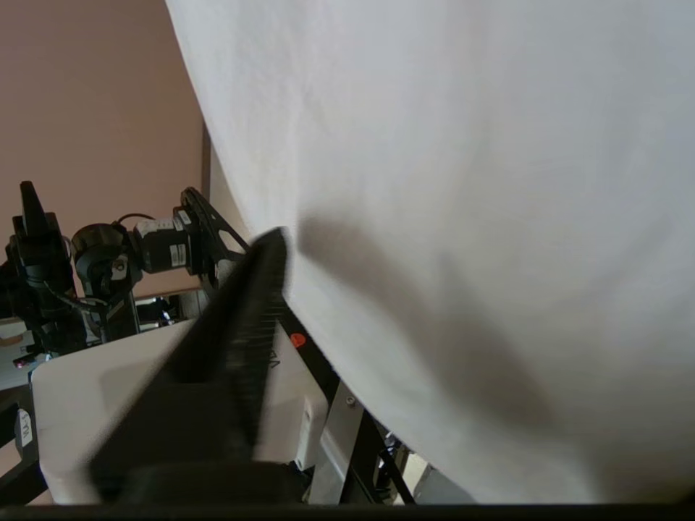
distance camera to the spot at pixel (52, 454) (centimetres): 42.5
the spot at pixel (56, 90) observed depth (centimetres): 176.4
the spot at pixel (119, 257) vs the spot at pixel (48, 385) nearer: spot at pixel (48, 385)
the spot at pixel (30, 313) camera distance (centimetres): 71.2
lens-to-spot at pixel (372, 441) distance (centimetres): 46.8
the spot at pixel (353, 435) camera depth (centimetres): 47.1
